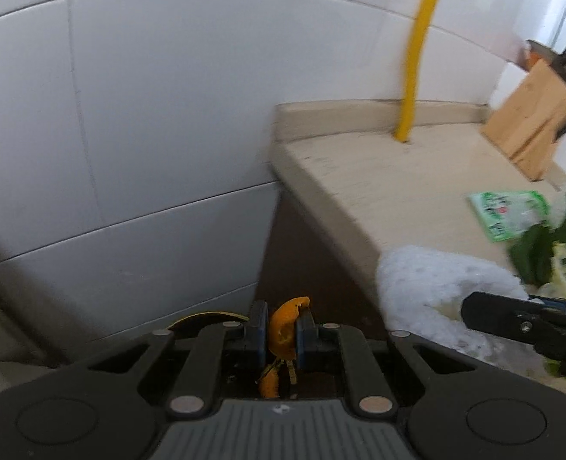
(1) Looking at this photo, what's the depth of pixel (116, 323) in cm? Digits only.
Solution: 46.2
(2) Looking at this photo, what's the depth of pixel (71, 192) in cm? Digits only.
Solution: 27.6
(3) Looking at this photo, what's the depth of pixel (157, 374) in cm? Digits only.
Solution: 7.2
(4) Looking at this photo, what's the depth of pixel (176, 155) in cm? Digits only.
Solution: 32.3
